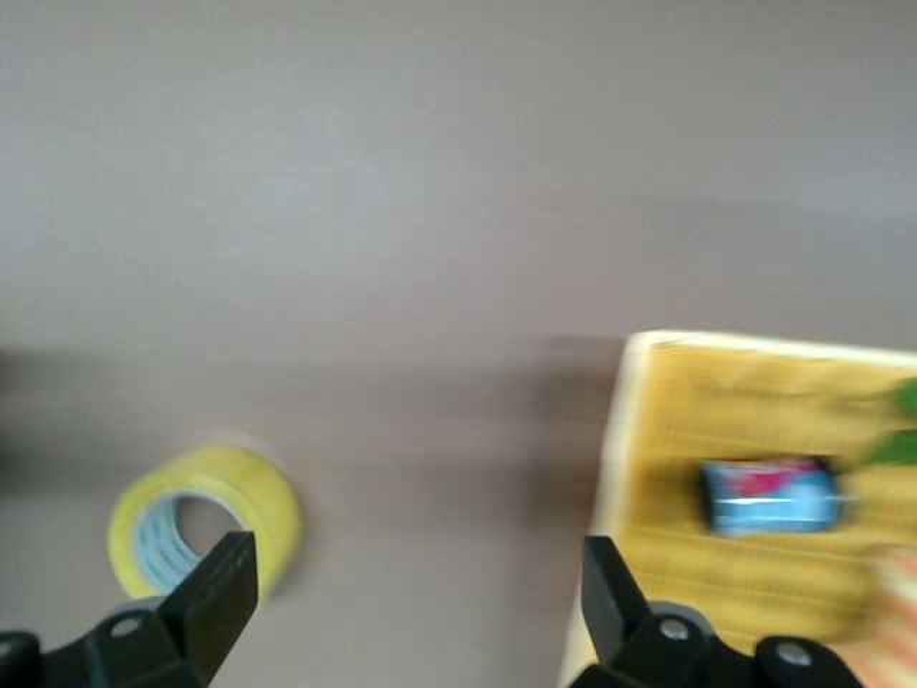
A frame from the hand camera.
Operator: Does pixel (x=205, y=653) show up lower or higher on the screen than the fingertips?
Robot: In the camera image, pixel (x=205, y=653) appears lower than the fingertips.
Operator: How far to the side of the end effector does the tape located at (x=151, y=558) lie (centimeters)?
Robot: Should be 20.2 centimeters to the left.
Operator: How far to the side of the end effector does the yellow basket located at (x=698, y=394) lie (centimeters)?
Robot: Should be 17.2 centimeters to the right.
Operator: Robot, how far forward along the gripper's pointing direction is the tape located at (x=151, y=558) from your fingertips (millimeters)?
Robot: 205 millimeters forward.
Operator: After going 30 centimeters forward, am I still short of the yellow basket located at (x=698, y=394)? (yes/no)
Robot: No
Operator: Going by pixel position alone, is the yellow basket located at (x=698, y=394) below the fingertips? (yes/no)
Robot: No.
